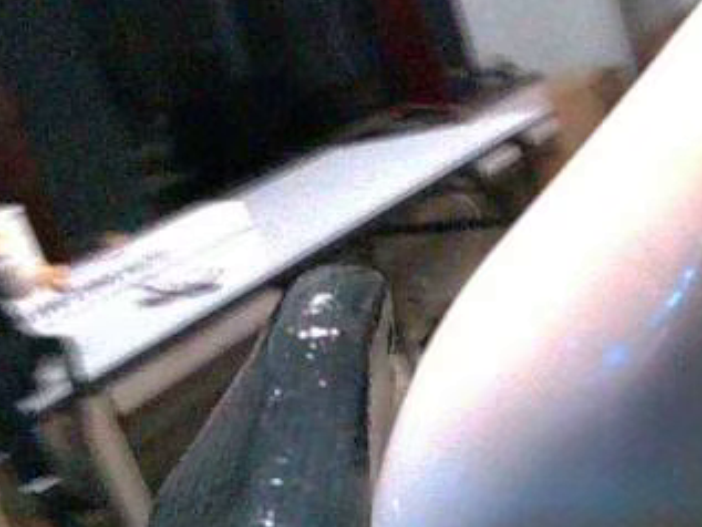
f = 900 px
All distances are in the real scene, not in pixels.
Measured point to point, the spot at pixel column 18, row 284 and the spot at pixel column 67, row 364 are 4.5 in apart.
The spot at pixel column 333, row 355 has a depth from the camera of 2.9 in.
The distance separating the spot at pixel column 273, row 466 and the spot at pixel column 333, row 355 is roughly 0.5 in.
